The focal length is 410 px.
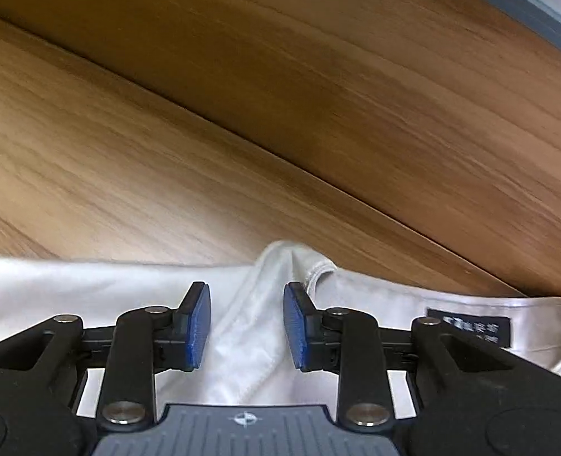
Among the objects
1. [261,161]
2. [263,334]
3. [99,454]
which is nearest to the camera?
[99,454]

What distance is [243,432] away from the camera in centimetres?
5.5

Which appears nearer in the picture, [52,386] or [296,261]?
[52,386]

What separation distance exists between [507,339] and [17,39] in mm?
353

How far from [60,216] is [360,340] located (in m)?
0.152

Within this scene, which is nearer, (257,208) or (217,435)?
(217,435)

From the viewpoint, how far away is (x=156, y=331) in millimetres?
92

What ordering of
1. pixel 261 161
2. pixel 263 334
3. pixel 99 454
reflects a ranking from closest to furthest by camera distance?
pixel 99 454 < pixel 263 334 < pixel 261 161

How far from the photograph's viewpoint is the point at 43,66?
0.706 ft

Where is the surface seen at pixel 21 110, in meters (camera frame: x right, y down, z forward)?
(-0.149, -0.066, 0.199)

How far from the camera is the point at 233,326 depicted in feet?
0.543

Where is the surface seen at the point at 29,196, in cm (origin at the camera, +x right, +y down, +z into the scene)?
(-12.3, -1.4, 17.7)

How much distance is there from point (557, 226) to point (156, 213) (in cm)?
19.1

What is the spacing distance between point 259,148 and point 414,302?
11.1cm

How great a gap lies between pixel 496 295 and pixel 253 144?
157mm

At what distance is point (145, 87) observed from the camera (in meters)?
0.221

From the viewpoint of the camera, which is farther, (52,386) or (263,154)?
(263,154)

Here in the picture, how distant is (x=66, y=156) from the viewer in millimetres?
192

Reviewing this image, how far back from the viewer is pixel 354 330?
94 millimetres

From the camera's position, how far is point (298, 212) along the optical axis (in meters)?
0.203

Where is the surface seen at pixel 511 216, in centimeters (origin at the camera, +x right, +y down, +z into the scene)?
(11.1, -0.3, 17.7)

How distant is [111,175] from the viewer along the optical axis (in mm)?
192

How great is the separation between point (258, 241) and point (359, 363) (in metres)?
0.117
